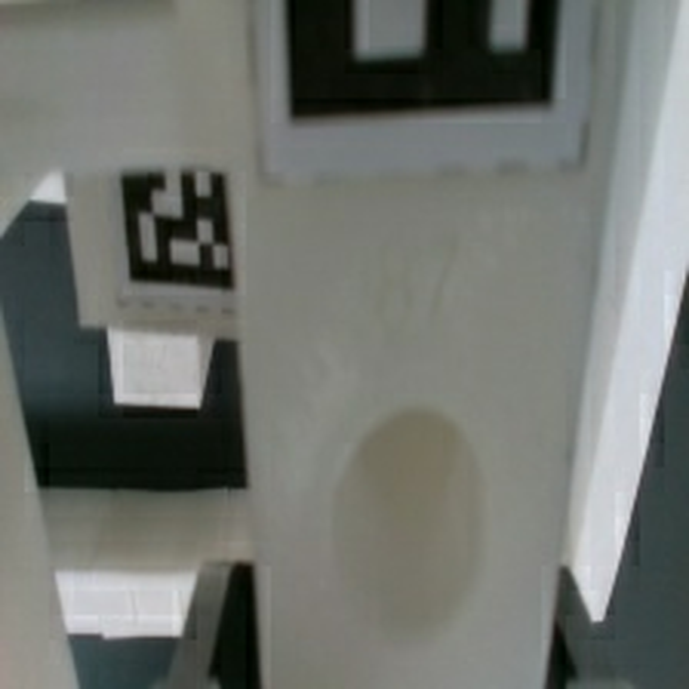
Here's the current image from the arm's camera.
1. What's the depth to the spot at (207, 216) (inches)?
About 3.1 inches from the camera.
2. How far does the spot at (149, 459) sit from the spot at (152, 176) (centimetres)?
Approximately 16.6 centimetres.
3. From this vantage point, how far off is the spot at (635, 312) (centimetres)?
The spot at (635, 312) sits about 17.2 centimetres away.
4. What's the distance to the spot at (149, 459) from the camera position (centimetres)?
22.3 centimetres.
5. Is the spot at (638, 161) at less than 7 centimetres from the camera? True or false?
false
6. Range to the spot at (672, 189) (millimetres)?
About 159 millimetres.
